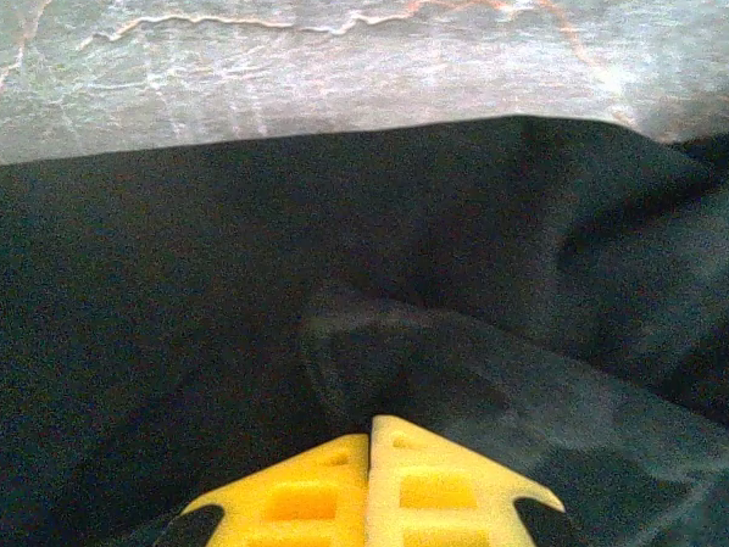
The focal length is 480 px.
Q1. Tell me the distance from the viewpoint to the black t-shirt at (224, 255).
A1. 11.2 centimetres

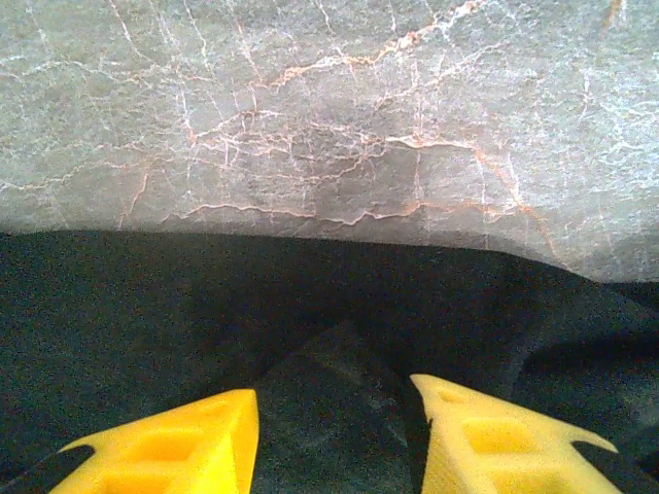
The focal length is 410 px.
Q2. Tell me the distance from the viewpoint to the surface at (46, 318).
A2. 11.9 centimetres

